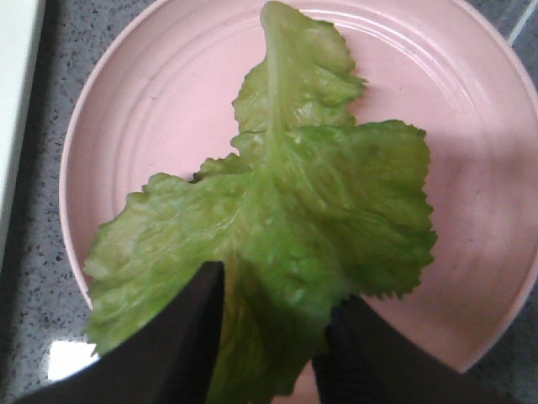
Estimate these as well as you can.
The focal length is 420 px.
To reach the lettuce leaf, the hand has to go right.
The side-to-side move that centers the gripper on the plate seen at x=154, y=113 is 5.5 centimeters left.
The axial distance from the jaws to the plate seen at x=154, y=113 is 10.1 centimeters.
From the hand camera's perspective, the lettuce leaf is offset from the gripper centerline by 2.3 centimeters up.
